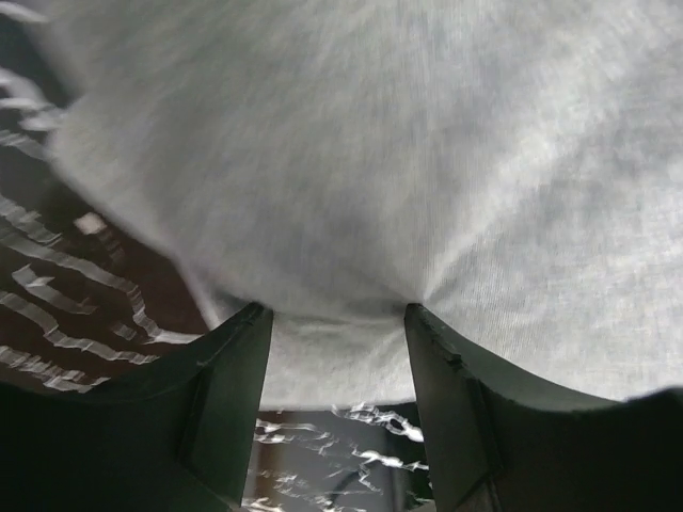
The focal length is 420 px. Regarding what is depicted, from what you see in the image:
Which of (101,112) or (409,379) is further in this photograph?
(409,379)

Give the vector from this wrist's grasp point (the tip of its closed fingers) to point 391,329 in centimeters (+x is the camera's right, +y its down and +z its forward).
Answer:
(2.0, 0.6, 0.4)

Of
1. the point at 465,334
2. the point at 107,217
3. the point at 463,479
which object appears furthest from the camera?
the point at 465,334

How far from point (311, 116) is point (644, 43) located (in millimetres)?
81

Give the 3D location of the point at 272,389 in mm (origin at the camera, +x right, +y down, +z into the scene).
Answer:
(-30, 55, 176)

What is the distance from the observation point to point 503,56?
3.77 inches

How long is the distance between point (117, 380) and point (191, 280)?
0.070m

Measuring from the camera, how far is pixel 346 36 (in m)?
0.095

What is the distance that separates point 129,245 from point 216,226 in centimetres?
3.3

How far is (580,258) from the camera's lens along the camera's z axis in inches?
5.34

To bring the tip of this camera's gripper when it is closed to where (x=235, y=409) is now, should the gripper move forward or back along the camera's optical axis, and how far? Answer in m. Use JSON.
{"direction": "back", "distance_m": 0.045}

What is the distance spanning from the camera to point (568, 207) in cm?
12.3

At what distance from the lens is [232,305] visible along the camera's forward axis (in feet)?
0.497

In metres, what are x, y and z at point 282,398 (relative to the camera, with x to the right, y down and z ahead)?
(-0.027, 0.061, 0.183)

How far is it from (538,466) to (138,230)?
0.415 feet

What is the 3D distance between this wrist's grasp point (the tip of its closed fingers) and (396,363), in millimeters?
35

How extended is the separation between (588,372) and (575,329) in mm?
31

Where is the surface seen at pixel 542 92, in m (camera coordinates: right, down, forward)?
(0.049, -0.041, 0.101)

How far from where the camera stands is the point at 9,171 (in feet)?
0.391

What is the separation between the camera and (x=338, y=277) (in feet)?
0.456

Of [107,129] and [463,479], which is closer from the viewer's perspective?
[463,479]

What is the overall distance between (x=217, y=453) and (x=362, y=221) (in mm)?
73

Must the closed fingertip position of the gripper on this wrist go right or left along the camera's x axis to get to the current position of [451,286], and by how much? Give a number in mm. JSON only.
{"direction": "right", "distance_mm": 39}

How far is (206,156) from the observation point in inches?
4.53

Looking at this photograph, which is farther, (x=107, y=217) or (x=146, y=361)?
(x=146, y=361)

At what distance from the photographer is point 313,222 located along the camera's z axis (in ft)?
0.420

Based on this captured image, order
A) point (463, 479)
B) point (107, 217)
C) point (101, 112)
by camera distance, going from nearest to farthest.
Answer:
point (463, 479), point (101, 112), point (107, 217)
